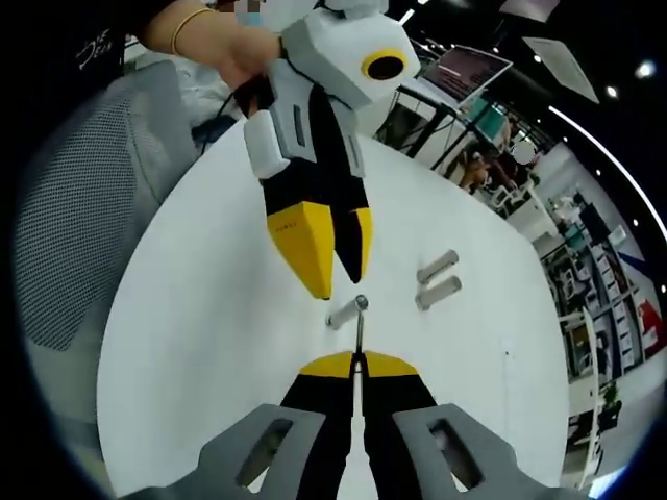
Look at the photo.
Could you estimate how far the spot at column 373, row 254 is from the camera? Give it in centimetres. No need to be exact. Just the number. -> 29
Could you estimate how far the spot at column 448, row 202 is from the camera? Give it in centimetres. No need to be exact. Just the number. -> 48
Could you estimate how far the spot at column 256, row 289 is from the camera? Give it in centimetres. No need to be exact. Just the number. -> 20
